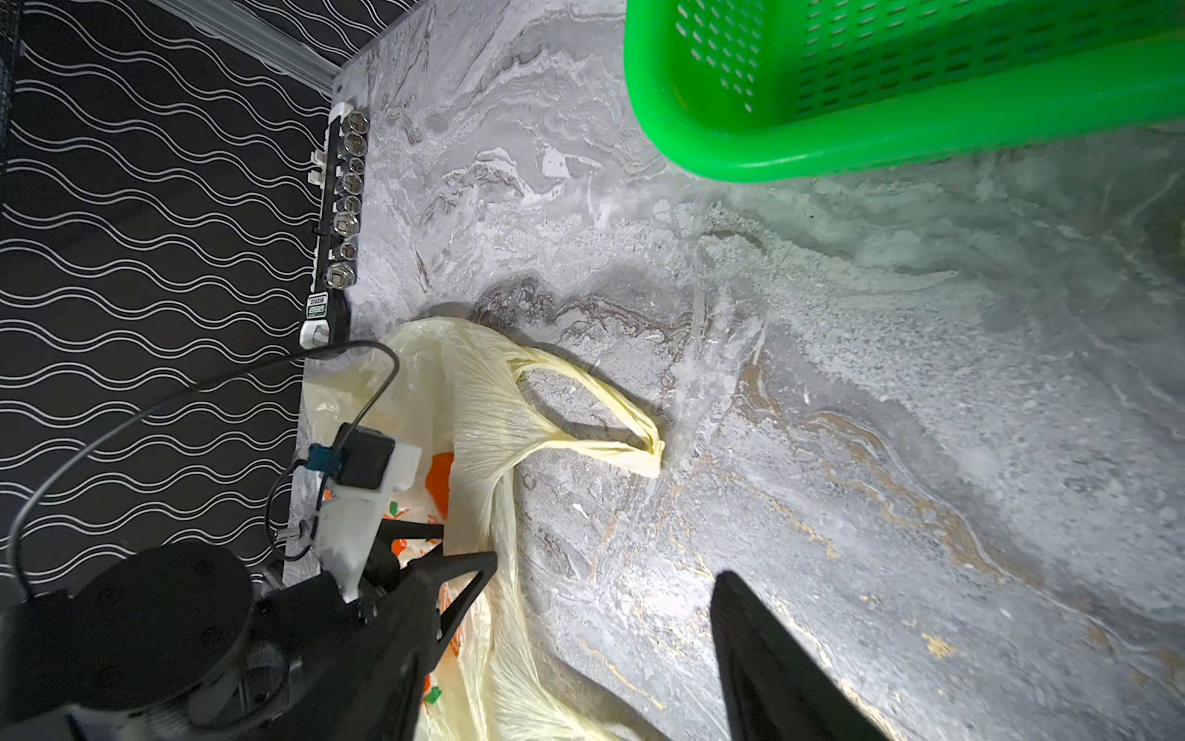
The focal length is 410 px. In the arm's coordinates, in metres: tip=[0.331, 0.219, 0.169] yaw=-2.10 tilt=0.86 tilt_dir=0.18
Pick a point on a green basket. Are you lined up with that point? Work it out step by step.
Green basket: pixel (771, 88)
Spot straight below the gripper: (757, 503)
Error right in the image ≈ 0.023 m
Error up in the image ≈ 0.204 m
Image right, in the arm's axes = (cos(yaw), sin(yaw)) = (cos(-2.10), sin(-2.10)) = (-0.505, -0.863)
Image up, in the arm's axes = (-sin(yaw), cos(yaw)) = (0.863, -0.505)
Move = error right × image right + error up × image up = 0.023 × (-0.505, -0.863) + 0.204 × (0.863, -0.505) = (0.164, -0.123) m
Goal = tip + move = (0.331, 0.219) + (0.164, -0.123) = (0.495, 0.096) m
Length of the move = √(0.164² + (-0.123)²) = 0.205 m
Lined up (within 0.02 m)? 0.205 ≥ 0.02, so no
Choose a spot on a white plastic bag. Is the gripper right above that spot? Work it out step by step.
White plastic bag: pixel (454, 405)
Spot straight below the gripper: (757, 503)
Error right in the image ≈ -0.241 m
Error up in the image ≈ 0.053 m
Image right, in the arm's axes = (cos(yaw), sin(yaw)) = (cos(-2.10), sin(-2.10)) = (-0.505, -0.863)
Image up, in the arm's axes = (-sin(yaw), cos(yaw)) = (0.863, -0.505)
Move = error right × image right + error up × image up = -0.241 × (-0.505, -0.863) + 0.053 × (0.863, -0.505) = (0.167, 0.181) m
Goal = tip + move = (0.331, 0.219) + (0.167, 0.181) = (0.498, 0.400) m
Length of the move = √(0.167² + 0.181²) = 0.246 m
Lined up (within 0.02 m)? 0.246 ≥ 0.02, so no
